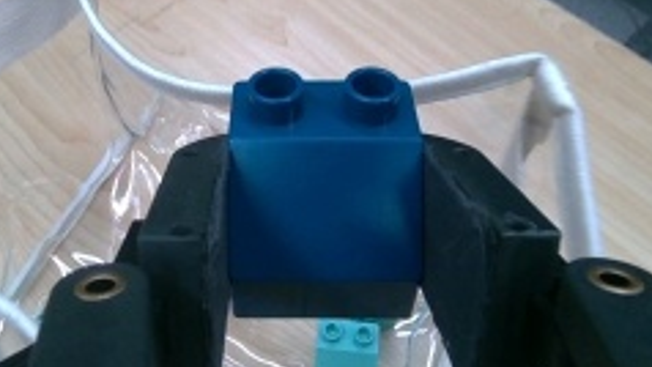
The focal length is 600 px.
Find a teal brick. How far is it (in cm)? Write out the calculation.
Pixel: (346, 354)
Edges: (316, 360), (379, 360)
Span in pixels = 379 - 316 = 63 px
Physical span ≈ 3.2 cm
Distance from the camera = focal length × physical span / span in pixels = 600 × 3.2 / 63 = 30.5 cm
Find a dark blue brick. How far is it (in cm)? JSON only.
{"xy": [324, 182], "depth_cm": 9.8}
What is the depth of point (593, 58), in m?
0.431
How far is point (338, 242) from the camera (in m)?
0.100
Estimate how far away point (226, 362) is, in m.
0.324
